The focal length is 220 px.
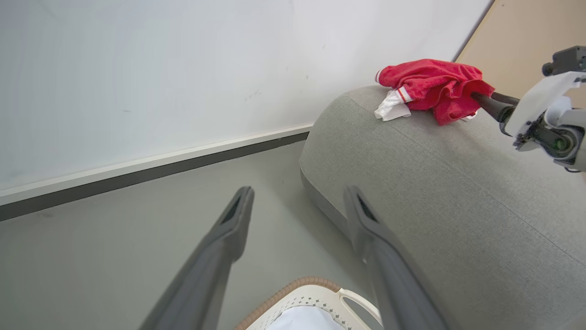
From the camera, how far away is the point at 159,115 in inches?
18.85

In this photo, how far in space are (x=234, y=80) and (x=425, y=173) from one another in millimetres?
462

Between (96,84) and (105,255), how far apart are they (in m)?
0.312

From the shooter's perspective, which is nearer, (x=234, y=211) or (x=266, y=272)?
(x=234, y=211)

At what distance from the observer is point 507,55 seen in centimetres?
108.4

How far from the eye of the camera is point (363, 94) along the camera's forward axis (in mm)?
480

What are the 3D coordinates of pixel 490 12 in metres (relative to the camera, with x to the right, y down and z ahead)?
(1.010, -0.838, 1.083)

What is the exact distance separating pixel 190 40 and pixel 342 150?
1.212 feet

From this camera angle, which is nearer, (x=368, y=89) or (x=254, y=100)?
(x=368, y=89)

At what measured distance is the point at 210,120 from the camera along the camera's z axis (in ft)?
1.879

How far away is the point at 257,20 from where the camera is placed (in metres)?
0.482

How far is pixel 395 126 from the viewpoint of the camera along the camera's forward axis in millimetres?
416

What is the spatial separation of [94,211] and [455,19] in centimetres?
159.5

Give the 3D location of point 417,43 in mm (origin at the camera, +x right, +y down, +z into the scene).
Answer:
(552, -587, 976)

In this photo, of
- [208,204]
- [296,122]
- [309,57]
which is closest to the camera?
[208,204]

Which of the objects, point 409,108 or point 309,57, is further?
point 309,57

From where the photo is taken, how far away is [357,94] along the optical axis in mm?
483

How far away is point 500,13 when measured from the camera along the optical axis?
1031 millimetres

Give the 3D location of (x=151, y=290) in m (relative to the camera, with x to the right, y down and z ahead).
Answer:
(-0.255, 0.207, 0.391)

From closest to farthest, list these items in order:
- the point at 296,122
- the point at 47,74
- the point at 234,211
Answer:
1. the point at 234,211
2. the point at 47,74
3. the point at 296,122

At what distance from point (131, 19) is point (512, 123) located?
0.593 metres

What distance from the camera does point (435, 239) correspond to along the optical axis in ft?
1.236

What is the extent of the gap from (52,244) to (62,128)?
0.711ft
